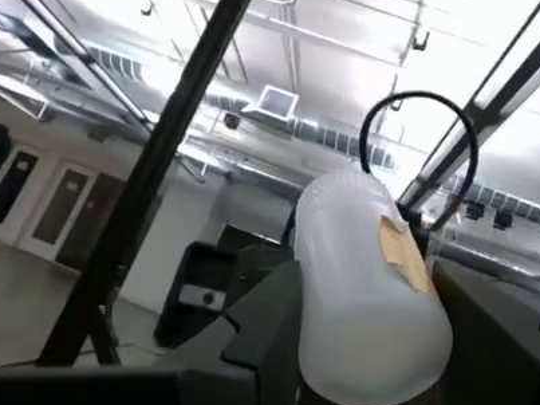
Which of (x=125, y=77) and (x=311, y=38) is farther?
(x=125, y=77)

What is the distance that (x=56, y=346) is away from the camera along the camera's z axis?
61.8 cm

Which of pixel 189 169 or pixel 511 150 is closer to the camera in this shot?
pixel 511 150

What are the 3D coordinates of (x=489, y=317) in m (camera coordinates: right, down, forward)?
(0.037, 0.020, 0.069)

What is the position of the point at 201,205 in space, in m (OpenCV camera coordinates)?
(-0.689, 0.036, 4.633)

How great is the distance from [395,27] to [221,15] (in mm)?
2037

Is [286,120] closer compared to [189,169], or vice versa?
[286,120]

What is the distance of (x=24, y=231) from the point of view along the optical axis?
4.219 m

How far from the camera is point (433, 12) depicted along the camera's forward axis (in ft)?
7.338

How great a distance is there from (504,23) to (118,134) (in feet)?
11.757

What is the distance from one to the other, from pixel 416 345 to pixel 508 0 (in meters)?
2.435

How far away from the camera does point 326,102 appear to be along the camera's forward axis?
3.428 m

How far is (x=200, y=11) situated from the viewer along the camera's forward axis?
9.921 feet

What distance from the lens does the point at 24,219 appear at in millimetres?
4241

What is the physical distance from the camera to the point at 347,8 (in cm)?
250.1

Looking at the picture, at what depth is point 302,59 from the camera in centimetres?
308.5

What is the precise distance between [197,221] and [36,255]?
144.7 centimetres

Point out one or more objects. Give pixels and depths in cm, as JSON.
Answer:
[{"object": "bottle", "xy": [366, 295], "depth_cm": 8.0}]
